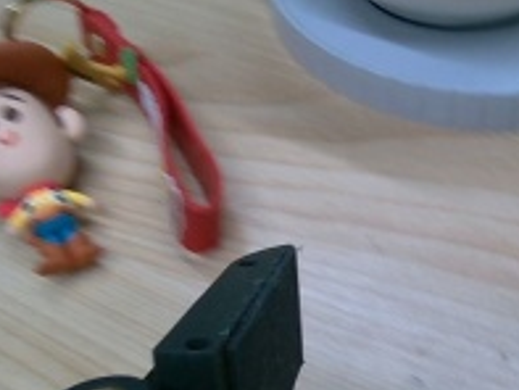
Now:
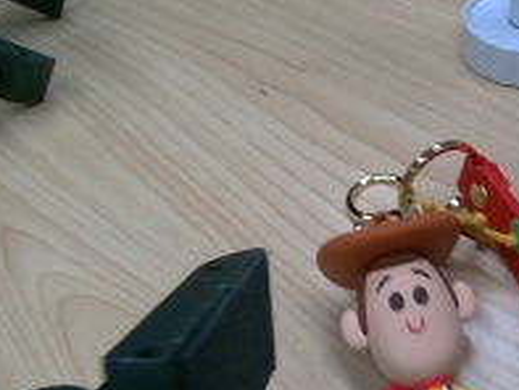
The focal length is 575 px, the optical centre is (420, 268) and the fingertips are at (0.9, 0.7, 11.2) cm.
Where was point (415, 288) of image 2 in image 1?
[3, 108]
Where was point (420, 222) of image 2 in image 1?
out of view
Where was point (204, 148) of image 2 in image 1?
out of view
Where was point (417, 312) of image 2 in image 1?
[8, 128]
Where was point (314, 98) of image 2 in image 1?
out of view
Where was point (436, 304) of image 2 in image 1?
[32, 123]
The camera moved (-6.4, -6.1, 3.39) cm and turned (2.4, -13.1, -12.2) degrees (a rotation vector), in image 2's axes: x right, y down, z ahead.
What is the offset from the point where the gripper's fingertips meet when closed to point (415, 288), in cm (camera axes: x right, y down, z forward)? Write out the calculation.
Same point in image 1: (3, 108)
Lens distortion: small
Without the rotation = (3, 108) rotated by (-2.4, 13.1, 12.2) degrees = (214, 90)
Disparity in x = 214 - 415 = -201 px
Pixels from centre = 214 - 420 = -206 px
Depth = (focal length * move right - pixels from centre * move ahead) / disparity = (575 * (-6.4) - (-206) * 3.39) / (-201) = (-3680 - (-698.34)) / (-201) = -2981.66 / (-201) = 14.8 cm
Right of the camera = (x - centre x) * depth / focal length = (415 - 420) * 14.8 / 575 = -0.1 cm
Down from the camera = (y - centre y) * depth / focal length = (288 - 268) * 14.8 / 575 = 0.5 cm
Offset = (right, down, depth) - fingertips = (-0.1, 0.5, 14.8) - (0.9, 0.7, 11.2) = (-1.0, -0.2, 3.6) cm
Would the fingertips close on that exact spot? no
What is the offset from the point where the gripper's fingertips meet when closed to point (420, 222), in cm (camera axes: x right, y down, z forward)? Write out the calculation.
Same point in image 1: out of view, so can't triangulate
Depth: about 15.0 cm
Right of the camera = (x - centre x) * depth / focal length = (420 - 420) * 15.0 / 575 = 0.0 cm
Down from the camera = (y - centre y) * depth / focal length = (222 - 268) * 15.0 / 575 = -1.2 cm
Offset = (right, down, depth) - fingertips = (0.0, -1.2, 15.0) - (0.9, 0.7, 11.2) = (-0.9, -1.9, 3.8) cm
Would the fingertips close on that exact spot? no
